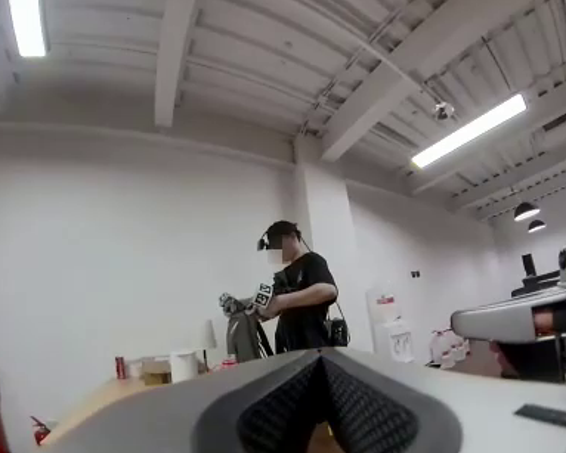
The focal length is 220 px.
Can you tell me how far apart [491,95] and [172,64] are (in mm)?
2847

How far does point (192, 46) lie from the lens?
52.12 inches

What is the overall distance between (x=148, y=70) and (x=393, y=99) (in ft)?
6.24

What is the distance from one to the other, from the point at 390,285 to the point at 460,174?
2.49 m

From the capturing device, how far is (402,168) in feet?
9.54

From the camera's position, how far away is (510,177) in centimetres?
268.8

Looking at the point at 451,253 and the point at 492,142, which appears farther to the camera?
the point at 451,253

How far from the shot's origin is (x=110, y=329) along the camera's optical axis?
1.18 meters

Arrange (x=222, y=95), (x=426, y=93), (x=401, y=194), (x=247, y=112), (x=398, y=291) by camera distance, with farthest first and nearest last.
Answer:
(x=401, y=194)
(x=398, y=291)
(x=247, y=112)
(x=222, y=95)
(x=426, y=93)

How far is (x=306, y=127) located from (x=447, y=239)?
3010mm

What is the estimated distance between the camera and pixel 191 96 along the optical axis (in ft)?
5.74

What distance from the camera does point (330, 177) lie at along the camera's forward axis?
7.160 feet

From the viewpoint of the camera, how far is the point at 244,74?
5.205 ft

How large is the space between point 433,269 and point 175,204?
3.30 meters

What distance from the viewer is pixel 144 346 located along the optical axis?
123.8cm

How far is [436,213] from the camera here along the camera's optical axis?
3.29 metres

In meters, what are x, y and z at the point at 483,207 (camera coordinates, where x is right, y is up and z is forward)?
(4.614, 0.516, 3.966)

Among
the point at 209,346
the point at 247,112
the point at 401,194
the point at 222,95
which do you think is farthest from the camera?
the point at 401,194

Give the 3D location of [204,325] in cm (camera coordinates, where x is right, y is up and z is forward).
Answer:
(-45.9, -56.3, 118.7)

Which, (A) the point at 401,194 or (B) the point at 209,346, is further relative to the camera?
(A) the point at 401,194

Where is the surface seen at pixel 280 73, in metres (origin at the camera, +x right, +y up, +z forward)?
(-0.046, 1.240, 1.612)

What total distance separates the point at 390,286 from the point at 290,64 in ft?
7.42

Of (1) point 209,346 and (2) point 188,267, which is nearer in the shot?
(1) point 209,346
